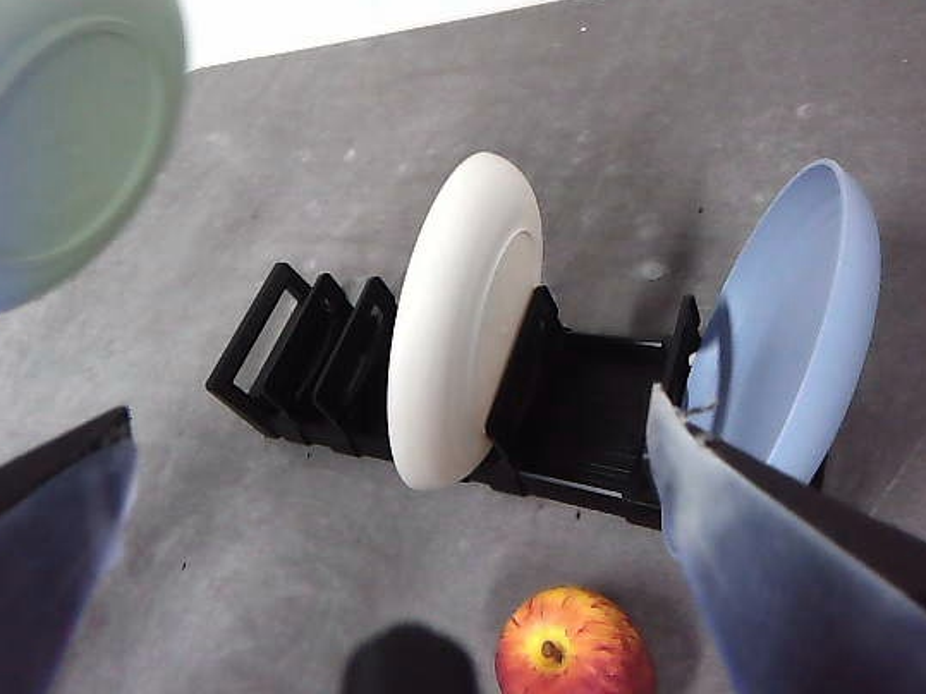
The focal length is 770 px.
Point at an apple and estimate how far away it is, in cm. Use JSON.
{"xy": [569, 641], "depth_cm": 36.7}
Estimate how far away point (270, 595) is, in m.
0.531
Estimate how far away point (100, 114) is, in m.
0.303
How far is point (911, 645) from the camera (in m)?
0.077
